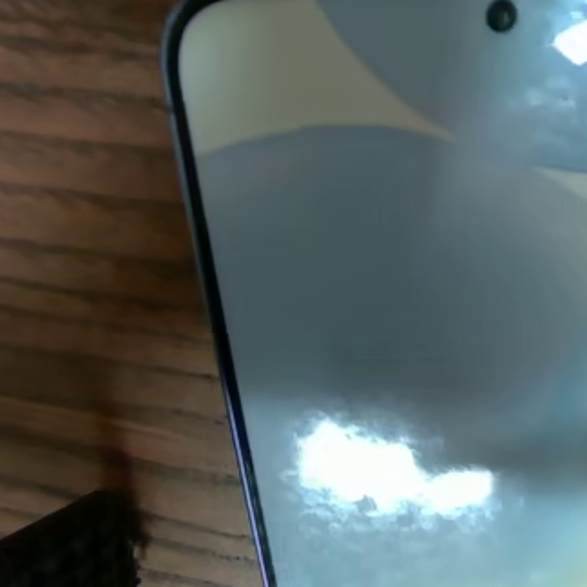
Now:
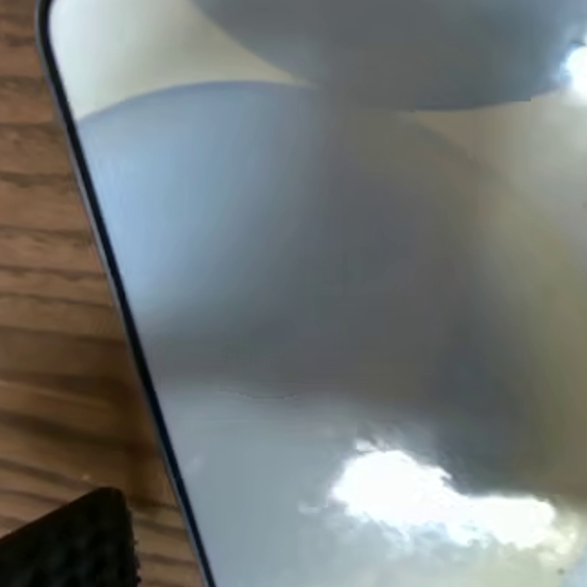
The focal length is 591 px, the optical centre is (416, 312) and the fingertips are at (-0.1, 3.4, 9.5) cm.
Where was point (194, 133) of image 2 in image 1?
[322, 175]
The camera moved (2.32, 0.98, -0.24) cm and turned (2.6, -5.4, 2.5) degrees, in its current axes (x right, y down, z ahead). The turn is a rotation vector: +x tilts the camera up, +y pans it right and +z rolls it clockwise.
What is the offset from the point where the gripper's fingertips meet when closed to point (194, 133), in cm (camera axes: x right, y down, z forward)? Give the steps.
In image 1: (322, 175)
Lens distortion: small
Corrected for the turn = (322, 175) rotated by (-2.6, 5.4, -2.5) degrees = (374, 207)
Shift in x = 374 − 194 = 180 px
Pixels from centre = 374 − 416 = -42 px
Depth = (focal length × move right − pixels from centre × move ahead) ÷ shift = (591 × 2.32 − (-42) × (-0.24)) ÷ 180 = (1371.12 − 10.08) ÷ 180 = 1361.04 ÷ 180 = 7.6 cm
Right of the camera = (x − centre x) × depth ÷ focal length = (194 − 416) × 7.6 ÷ 591 = -2.9 cm
Down from the camera = (y − centre y) × depth ÷ focal length = (133 − 312) × 7.6 ÷ 591 = -2.3 cm
From the fingertips = (right, down, depth) − fingertips = (-2.9, -2.3, 7.6) − (-0.1, 3.4, 9.5) = (-2.8, -5.7, -1.9) cm
Between the fingers? no
